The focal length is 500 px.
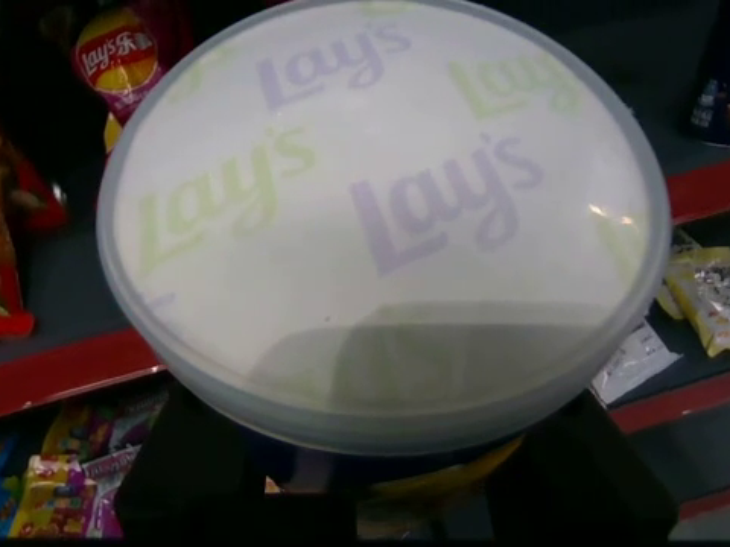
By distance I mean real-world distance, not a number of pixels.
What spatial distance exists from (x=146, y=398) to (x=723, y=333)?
2.948 feet

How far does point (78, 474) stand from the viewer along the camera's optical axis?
71.0 cm

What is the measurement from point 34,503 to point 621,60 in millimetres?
974

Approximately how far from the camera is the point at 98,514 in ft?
2.217

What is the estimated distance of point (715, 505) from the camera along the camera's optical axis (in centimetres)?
106.8

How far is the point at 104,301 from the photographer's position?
0.391m

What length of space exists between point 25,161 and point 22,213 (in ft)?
0.178

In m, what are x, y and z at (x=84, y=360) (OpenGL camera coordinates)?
(-0.216, -0.067, -0.369)

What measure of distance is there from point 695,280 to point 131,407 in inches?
37.22

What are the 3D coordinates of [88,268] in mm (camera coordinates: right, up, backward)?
(-245, 5, -427)

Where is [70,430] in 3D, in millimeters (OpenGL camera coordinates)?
(-481, -257, -778)

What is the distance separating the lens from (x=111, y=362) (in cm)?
37.0

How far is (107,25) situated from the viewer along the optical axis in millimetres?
446

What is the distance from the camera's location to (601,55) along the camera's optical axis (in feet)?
1.878

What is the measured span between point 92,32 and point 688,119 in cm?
54.4

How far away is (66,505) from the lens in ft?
2.284

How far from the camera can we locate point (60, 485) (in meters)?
0.713

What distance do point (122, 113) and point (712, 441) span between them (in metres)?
1.276
